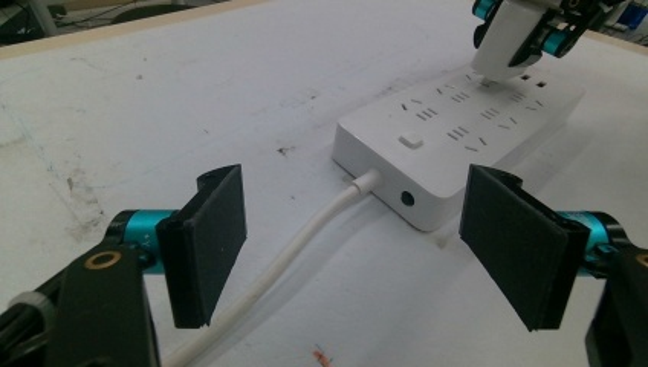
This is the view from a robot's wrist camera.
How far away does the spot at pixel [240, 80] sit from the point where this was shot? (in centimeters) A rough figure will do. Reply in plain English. The spot at pixel [240, 80] is at a depth of 29 centimeters.
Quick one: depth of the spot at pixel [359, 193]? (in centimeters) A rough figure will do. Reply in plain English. The depth of the spot at pixel [359, 193] is 19 centimeters.
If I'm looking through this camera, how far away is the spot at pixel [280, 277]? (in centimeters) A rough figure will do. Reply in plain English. From the viewpoint of this photo, the spot at pixel [280, 277] is 16 centimeters away.
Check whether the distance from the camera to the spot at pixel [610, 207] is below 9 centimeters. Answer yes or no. No
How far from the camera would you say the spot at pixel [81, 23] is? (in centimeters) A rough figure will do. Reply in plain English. The estimated depth of the spot at pixel [81, 23] from the camera is 182 centimeters.
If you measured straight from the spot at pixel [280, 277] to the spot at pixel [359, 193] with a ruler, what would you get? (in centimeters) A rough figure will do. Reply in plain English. distance from the spot at pixel [280, 277] to the spot at pixel [359, 193] is roughly 6 centimeters
